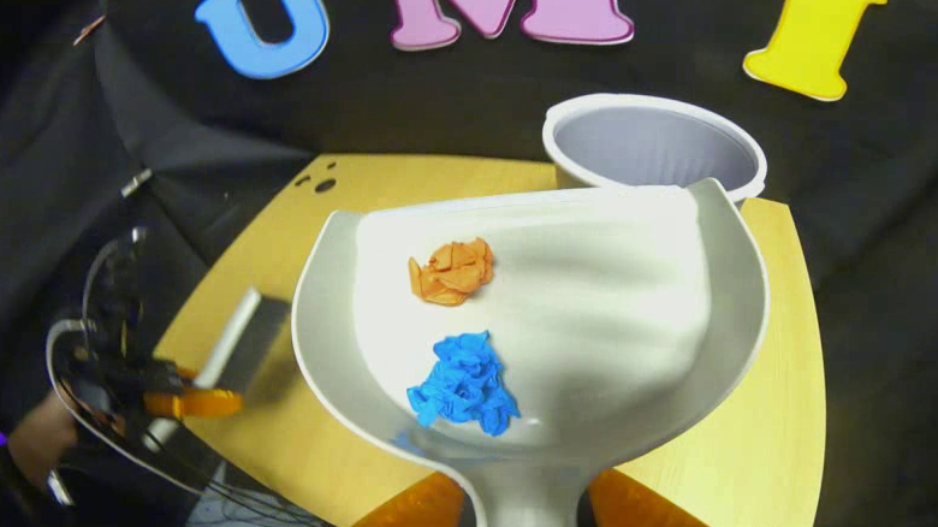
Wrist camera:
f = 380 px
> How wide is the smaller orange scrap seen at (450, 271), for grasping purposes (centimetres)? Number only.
4.2
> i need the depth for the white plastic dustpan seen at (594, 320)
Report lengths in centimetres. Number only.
15.8
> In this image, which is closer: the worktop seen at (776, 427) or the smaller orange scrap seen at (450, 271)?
smaller orange scrap
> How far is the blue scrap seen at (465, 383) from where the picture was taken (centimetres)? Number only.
14.8
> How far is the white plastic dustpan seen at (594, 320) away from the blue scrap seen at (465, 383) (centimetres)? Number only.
6.0
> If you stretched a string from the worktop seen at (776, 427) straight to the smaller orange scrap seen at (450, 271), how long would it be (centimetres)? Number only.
35.7
